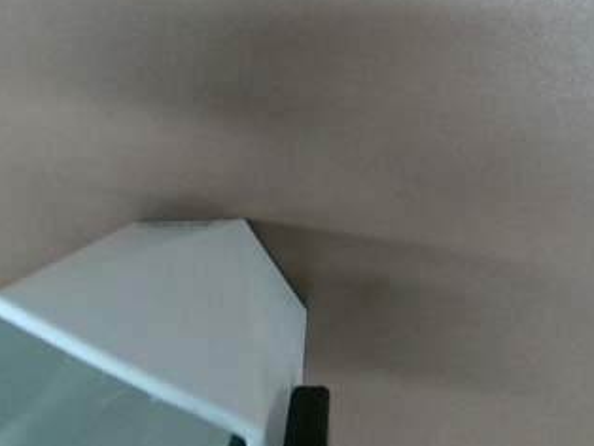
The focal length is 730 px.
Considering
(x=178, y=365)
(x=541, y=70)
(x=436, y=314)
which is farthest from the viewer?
(x=436, y=314)

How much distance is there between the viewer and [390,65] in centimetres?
19.2

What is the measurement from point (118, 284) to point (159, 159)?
58mm

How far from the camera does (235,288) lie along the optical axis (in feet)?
0.561

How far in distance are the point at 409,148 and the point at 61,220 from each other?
105 millimetres

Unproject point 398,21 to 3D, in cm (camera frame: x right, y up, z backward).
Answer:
(2.7, 5.3, -18.8)

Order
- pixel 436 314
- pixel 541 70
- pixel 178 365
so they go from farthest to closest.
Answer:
1. pixel 436 314
2. pixel 541 70
3. pixel 178 365

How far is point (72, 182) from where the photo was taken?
21.8 cm

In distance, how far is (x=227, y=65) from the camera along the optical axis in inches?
7.88

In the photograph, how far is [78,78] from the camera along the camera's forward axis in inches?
8.25

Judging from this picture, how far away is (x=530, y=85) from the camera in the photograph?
186 mm

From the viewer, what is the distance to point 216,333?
0.490 feet

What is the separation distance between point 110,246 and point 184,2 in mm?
69

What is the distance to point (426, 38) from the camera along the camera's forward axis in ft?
0.616

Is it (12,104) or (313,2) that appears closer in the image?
(313,2)

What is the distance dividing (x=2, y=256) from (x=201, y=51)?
90 mm

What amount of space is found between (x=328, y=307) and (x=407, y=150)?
0.168 feet

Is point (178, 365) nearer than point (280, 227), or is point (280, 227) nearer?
point (178, 365)

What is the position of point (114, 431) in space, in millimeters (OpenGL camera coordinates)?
(-45, -52, -191)

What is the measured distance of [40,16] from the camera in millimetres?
207

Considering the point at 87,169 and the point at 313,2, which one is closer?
the point at 313,2

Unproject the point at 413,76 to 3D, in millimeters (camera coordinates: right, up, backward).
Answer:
(31, 39, -191)

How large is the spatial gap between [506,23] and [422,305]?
0.081 metres
